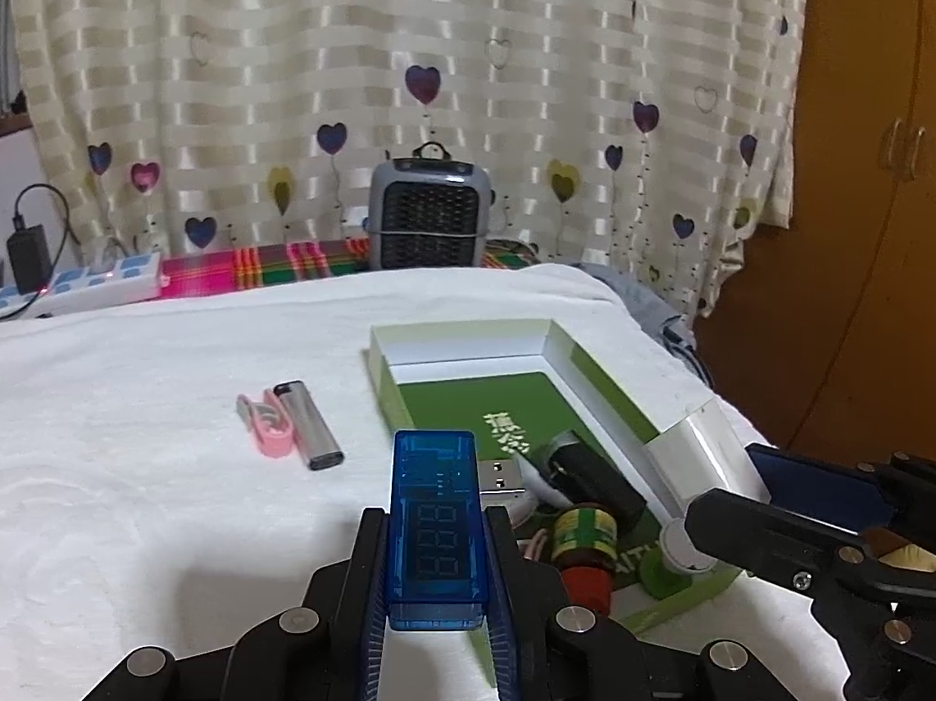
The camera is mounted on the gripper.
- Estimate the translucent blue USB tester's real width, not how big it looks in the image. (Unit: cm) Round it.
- 2 centimetres
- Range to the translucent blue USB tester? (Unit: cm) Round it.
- 10 centimetres
